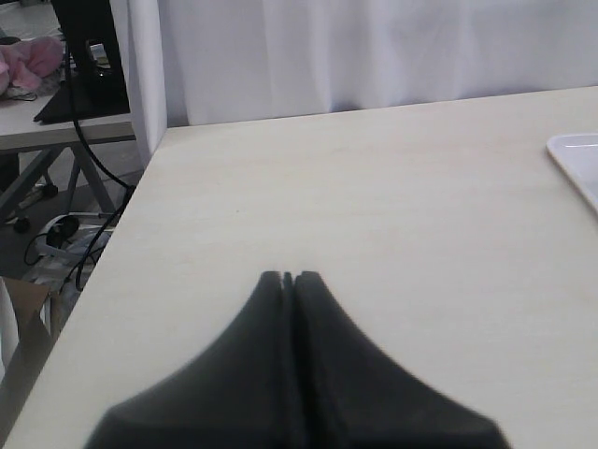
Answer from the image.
Question: For this image, determine the depth of the point at 240,325. Give it in inches. Round it.
Answer: 3 inches

Question: From where this photo was taken, how far away is the tray located at 578,159 in inches? Round it.
Answer: 19 inches

Question: What's the spatial distance between the point at 157,377 and the tray located at 578,159 in inches? Round it.
Answer: 18 inches

Question: Find the depth of the point at 464,175. Give it in inches. Round it.
Answer: 20 inches

Question: The point at 157,377: more than 10 inches from the lens or not?
Answer: Yep

Question: Is the point at 531,409 less than 20 inches from the camera?
Answer: Yep

Question: How much distance separates the camera from the point at 477,289 in inches? Round it.
Answer: 14 inches

Question: depth from camera for the point at 186,335
Give it in inches. Round it.
Answer: 14 inches

